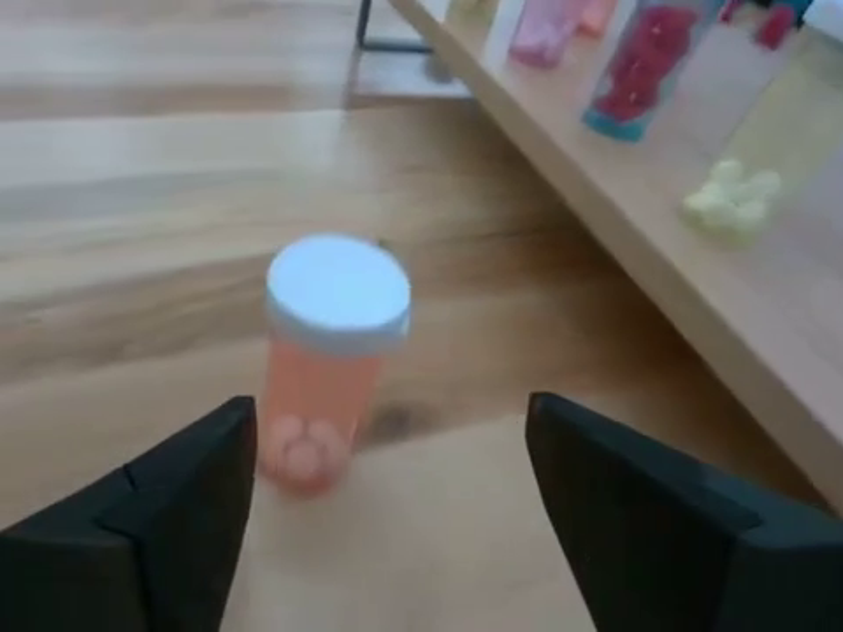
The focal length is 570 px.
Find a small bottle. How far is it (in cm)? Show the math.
Position in the image: (831, 85)
Edges: (762, 93), (840, 143)
Apparent size = √((840 - 762)² + (143 - 93)²) = 93 px
Actual size ≈ 2.2 cm
Distance = focal length × actual size / apparent size = 570 × 2.2 / 93 = 13.5 cm
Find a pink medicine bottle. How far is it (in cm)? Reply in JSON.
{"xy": [339, 288], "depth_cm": 10.2}
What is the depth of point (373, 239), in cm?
21.4
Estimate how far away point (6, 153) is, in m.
0.212
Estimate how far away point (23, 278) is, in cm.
17.3
